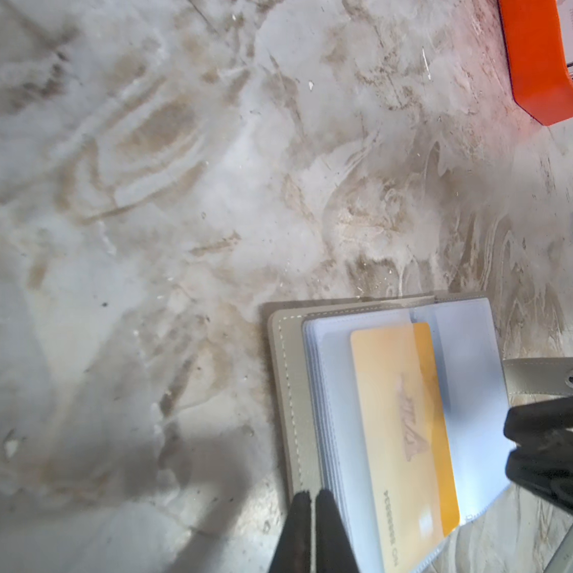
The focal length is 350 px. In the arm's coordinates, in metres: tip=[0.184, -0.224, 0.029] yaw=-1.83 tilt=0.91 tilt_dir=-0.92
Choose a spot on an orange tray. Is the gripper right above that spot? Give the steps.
Orange tray: pixel (549, 94)
Going straight down, the gripper lands at: (266, 500)
Offset right in the image ≈ 0.244 m
Offset up in the image ≈ 0.260 m
Image right, in the arm's axes = (cos(yaw), sin(yaw)) = (cos(-1.83), sin(-1.83)) = (-0.256, -0.967)
Image up, in the arm's axes = (-sin(yaw), cos(yaw)) = (0.967, -0.256)
Move = offset right × image right + offset up × image up = 0.244 × (-0.256, -0.967) + 0.260 × (0.967, -0.256) = (0.189, -0.303) m
New position = tip + move = (0.184, -0.224) + (0.189, -0.303) = (0.373, -0.527) m
Length of the move = √(0.189² + (-0.303)²) = 0.357 m
Lined up (within 0.02 m)? 0.357 ≥ 0.02, so no
